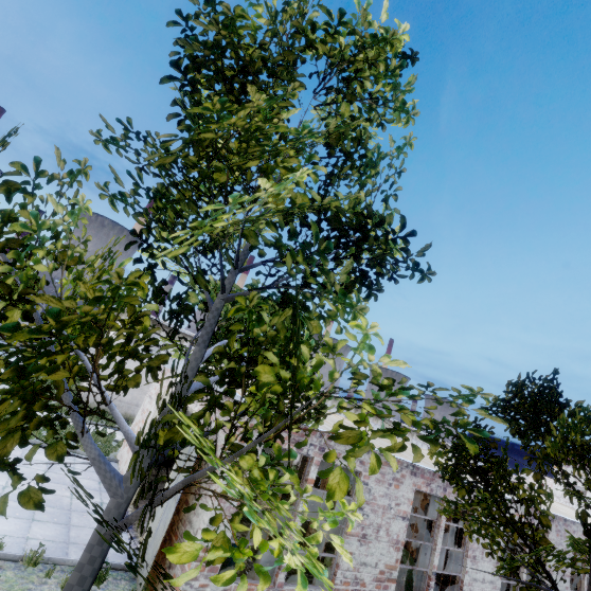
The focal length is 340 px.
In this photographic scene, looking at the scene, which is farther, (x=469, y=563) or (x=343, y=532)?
(x=469, y=563)

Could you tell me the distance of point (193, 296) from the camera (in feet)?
17.6

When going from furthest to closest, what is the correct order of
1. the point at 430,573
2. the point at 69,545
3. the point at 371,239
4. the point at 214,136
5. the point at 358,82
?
the point at 430,573
the point at 69,545
the point at 358,82
the point at 371,239
the point at 214,136

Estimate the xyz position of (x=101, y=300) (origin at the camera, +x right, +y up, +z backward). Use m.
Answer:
(-1.66, -0.04, -2.92)

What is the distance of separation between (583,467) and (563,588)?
1618 cm

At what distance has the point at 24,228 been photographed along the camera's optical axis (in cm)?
295

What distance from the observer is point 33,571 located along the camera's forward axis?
811 cm

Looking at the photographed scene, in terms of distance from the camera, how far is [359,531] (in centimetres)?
1044

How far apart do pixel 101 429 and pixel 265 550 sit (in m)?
24.0

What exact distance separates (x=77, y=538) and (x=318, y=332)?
10627 millimetres

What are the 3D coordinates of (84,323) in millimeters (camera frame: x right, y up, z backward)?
(-1821, -237, -2963)

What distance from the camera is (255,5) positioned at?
4.56 metres

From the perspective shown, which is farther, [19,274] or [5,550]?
[5,550]

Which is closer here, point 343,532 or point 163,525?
point 163,525

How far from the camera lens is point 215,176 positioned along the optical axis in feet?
14.3

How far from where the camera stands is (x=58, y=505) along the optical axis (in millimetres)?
11321

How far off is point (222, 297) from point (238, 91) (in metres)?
3.02

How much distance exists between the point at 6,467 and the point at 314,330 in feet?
11.0

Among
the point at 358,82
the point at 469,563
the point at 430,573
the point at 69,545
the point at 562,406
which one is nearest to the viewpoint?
the point at 358,82

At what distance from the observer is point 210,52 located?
4.23 metres

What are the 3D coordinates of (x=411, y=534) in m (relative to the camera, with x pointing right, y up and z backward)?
(5.46, -11.20, -16.23)

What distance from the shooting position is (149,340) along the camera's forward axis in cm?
364

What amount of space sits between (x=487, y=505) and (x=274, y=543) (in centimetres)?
785
